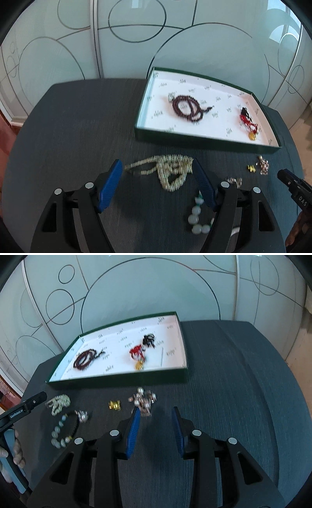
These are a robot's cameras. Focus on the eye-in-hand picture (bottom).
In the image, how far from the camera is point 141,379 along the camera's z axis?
177mm

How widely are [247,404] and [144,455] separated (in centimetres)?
15.9

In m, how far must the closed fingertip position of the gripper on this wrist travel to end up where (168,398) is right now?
0.045

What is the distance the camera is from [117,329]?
1.063ft

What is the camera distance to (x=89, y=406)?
0.604 feet

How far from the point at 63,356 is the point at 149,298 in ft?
1.008

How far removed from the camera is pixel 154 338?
26.8 cm

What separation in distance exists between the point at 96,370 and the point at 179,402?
190 millimetres

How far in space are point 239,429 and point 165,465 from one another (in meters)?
0.105

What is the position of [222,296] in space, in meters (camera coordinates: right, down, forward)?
(0.209, -0.268, 0.266)

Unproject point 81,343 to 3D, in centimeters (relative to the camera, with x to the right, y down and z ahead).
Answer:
(-26.2, -13.2, 34.9)

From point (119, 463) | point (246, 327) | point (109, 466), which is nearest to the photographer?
point (109, 466)

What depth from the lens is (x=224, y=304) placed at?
0.289 metres

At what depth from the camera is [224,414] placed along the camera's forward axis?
0.137 m

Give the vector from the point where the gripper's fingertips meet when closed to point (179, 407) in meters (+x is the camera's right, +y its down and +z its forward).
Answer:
(0.031, 0.000, 0.028)

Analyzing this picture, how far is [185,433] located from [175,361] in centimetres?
15.2

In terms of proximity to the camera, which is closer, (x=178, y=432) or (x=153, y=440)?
(x=178, y=432)

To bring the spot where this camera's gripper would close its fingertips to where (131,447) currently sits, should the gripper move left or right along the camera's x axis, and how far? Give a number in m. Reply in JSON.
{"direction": "left", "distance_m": 0.018}

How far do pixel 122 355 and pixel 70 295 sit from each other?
303 millimetres

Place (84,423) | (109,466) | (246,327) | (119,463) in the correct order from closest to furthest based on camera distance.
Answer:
(109,466)
(119,463)
(84,423)
(246,327)

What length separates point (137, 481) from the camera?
10.3cm

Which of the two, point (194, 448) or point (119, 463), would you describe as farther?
point (119, 463)

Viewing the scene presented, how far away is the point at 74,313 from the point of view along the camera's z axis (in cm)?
29.6

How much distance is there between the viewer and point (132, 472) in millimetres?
112

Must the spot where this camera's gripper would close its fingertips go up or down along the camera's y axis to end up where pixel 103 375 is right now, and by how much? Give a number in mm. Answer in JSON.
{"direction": "up", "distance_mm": 45}

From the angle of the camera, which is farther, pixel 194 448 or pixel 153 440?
pixel 153 440

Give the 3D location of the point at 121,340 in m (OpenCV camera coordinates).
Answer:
(-0.093, -0.107, 0.296)
